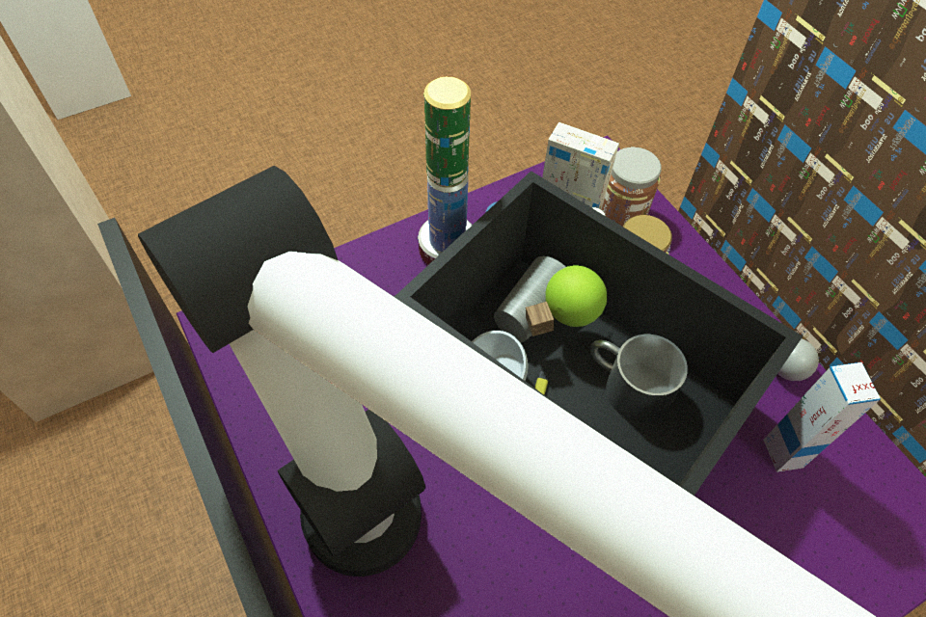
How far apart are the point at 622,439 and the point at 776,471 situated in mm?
191

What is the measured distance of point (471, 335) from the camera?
100.5 centimetres

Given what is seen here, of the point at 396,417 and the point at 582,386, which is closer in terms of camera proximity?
the point at 396,417

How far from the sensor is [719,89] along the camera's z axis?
2.654 metres

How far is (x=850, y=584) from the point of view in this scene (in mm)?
838

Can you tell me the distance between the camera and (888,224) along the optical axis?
1142 mm

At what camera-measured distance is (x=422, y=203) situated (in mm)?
2330

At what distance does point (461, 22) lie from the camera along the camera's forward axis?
9.293 ft

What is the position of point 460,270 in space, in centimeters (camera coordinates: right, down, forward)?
(-0.3, -4.7, 91.1)

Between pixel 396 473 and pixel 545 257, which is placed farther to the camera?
pixel 545 257

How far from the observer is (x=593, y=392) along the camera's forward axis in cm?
96.1

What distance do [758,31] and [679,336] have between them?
0.600m

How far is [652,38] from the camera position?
9.202 feet

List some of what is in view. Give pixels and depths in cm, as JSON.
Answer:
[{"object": "can", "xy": [447, 213], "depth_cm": 96.5}, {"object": "ball", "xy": [801, 362], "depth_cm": 93.7}]

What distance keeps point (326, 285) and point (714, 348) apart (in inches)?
22.18

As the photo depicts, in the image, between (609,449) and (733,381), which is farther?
(733,381)

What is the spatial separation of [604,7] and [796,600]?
2.805m

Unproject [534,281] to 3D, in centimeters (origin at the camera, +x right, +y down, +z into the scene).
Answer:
(9.5, -3.6, 96.8)
